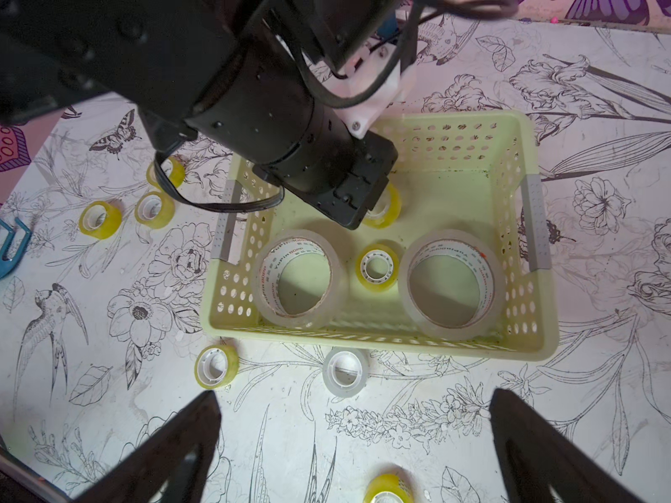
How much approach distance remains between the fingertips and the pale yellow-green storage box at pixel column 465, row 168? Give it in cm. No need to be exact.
29 centimetres
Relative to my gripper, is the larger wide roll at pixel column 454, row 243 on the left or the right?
right
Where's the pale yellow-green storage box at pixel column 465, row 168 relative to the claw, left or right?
right
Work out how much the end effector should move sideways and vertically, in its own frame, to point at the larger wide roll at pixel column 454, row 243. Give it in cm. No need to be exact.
10 centimetres right, 4 centimetres down
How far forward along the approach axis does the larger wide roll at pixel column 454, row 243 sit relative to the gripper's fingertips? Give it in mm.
198 millimetres
